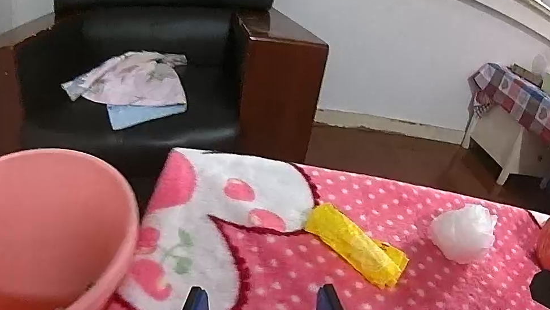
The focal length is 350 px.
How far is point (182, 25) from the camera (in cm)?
103.5
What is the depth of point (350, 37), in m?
1.39
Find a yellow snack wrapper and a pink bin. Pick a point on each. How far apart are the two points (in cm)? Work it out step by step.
Yellow snack wrapper: pixel (378, 262), depth: about 26.1 cm
Pink bin: pixel (33, 236), depth: about 31.6 cm
Difference across the image: about 33.9 cm
Depth difference = 31.6 - 26.1 = 5.5 cm
Distance = sqrt(difference across the image^2 + depth difference^2) = sqrt(33.9^2 + 5.5^2) = 34.3 cm
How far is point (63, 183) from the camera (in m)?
0.30
